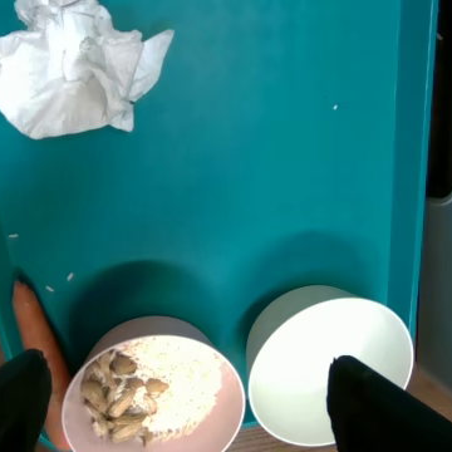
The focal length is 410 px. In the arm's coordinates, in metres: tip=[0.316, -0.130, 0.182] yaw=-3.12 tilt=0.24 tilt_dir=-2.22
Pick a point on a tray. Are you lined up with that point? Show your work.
Tray: at (177, 219)
Where the gripper would land: (149, 203)
Offset right in the picture ≈ 0.019 m
Offset up in the picture ≈ -0.011 m
Picture right, in the arm's axes = (cos(yaw), sin(yaw)) = (cos(-3.12), sin(-3.12)) = (-1.000, -0.022)
Picture up, in the arm's axes = (-sin(yaw), cos(yaw)) = (0.022, -1.000)
Move = offset right · picture right + offset up · picture up = 0.019 · (-1.000, -0.022) + (-0.011) · (0.022, -1.000) = (-0.019, 0.011) m
Goal = tip + move = (0.316, -0.130) + (-0.019, 0.011) = (0.297, -0.119) m
Distance to move = √((-0.019)² + 0.011²) = 0.022 m
Lined up (within 0.02 m)? 0.022 ≥ 0.02, so no
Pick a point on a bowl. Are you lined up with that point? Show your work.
Bowl: at (319, 324)
Where the gripper would land: (149, 203)
Offset right in the picture ≈ 0.120 m
Offset up in the picture ≈ -0.089 m
Picture right, in the arm's axes = (cos(yaw), sin(yaw)) = (cos(-3.12), sin(-3.12)) = (-1.000, -0.022)
Picture up, in the arm's axes = (-sin(yaw), cos(yaw)) = (0.022, -1.000)
Move = offset right · picture right + offset up · picture up = 0.120 · (-1.000, -0.022) + (-0.089) · (0.022, -1.000) = (-0.122, 0.086) m
Goal = tip + move = (0.316, -0.130) + (-0.122, 0.086) = (0.194, -0.044) m
Distance to move = √((-0.122)² + 0.086²) = 0.149 m
Lined up (within 0.02 m)? 0.149 ≥ 0.02, so no
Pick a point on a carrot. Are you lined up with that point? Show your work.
Carrot: at (32, 320)
Where the gripper would land: (149, 203)
Offset right in the picture ≈ -0.080 m
Offset up in the picture ≈ -0.074 m
Picture right, in the arm's axes = (cos(yaw), sin(yaw)) = (cos(-3.12), sin(-3.12)) = (-1.000, -0.022)
Picture up, in the arm's axes = (-sin(yaw), cos(yaw)) = (0.022, -1.000)
Move = offset right · picture right + offset up · picture up = -0.080 · (-1.000, -0.022) + (-0.074) · (0.022, -1.000) = (0.078, 0.076) m
Goal = tip + move = (0.316, -0.130) + (0.078, 0.076) = (0.394, -0.054) m
Distance to move = √(0.078² + 0.076²) = 0.109 m
Lined up (within 0.02 m)? 0.109 ≥ 0.02, so no
